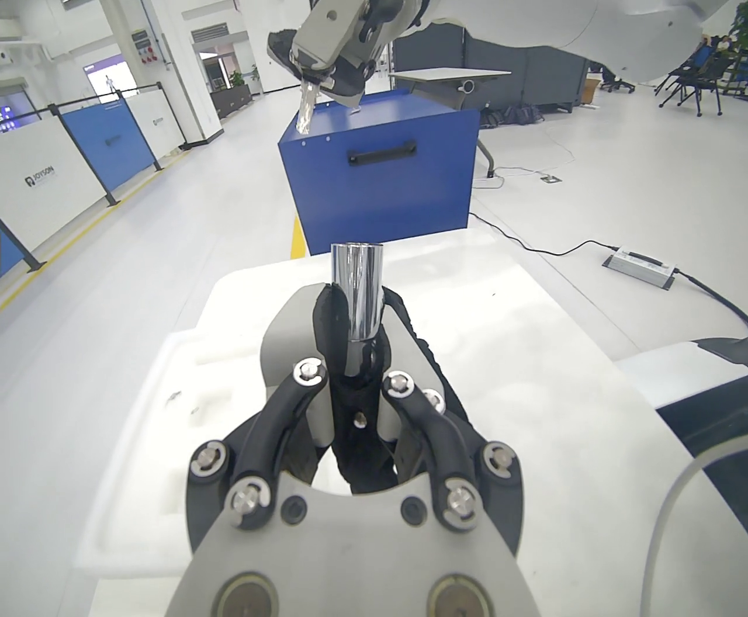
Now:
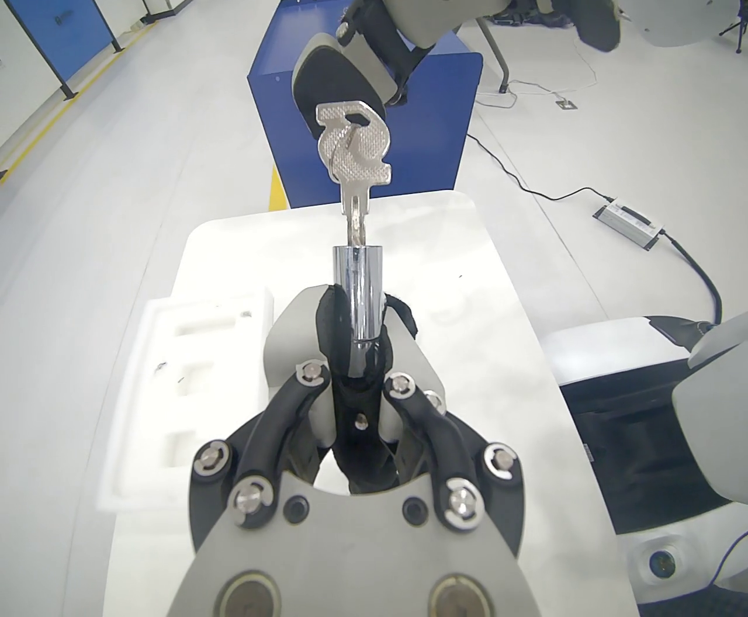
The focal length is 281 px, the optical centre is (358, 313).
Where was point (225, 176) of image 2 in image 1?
[248, 260]
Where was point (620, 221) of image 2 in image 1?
[631, 265]
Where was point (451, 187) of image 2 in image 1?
[465, 226]
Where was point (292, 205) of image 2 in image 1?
[312, 253]
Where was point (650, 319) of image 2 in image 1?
[697, 342]
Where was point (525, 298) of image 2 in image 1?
[555, 346]
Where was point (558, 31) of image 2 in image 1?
[531, 127]
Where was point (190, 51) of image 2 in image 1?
[221, 169]
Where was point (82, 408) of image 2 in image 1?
[79, 490]
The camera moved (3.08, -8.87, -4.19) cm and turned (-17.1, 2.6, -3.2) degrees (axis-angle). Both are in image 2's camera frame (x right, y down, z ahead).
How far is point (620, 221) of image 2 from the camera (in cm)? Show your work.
In image 1: (631, 265)
Lens distortion: too large to triangulate
Depth ~ 123.8 cm
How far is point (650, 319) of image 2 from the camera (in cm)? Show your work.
In image 1: (697, 342)
Lens distortion: too large to triangulate
Depth ~ 70.0 cm
